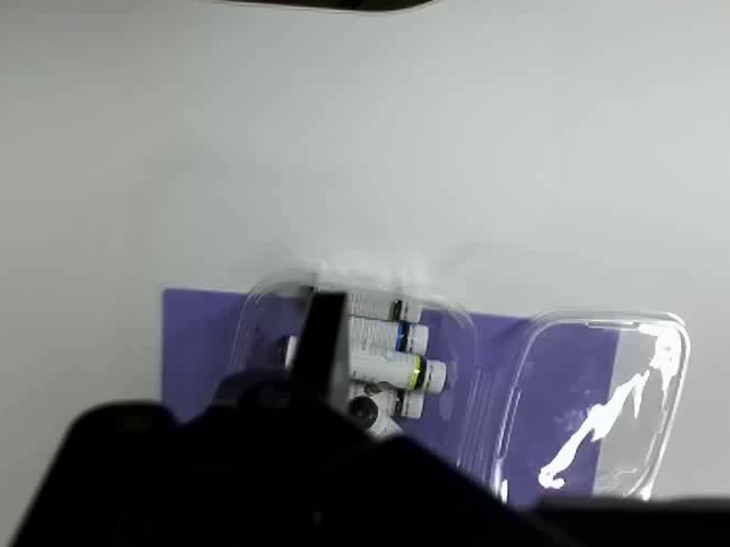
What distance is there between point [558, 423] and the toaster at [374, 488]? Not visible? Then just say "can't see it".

can't see it

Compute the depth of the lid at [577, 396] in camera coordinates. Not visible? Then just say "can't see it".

0.593 meters

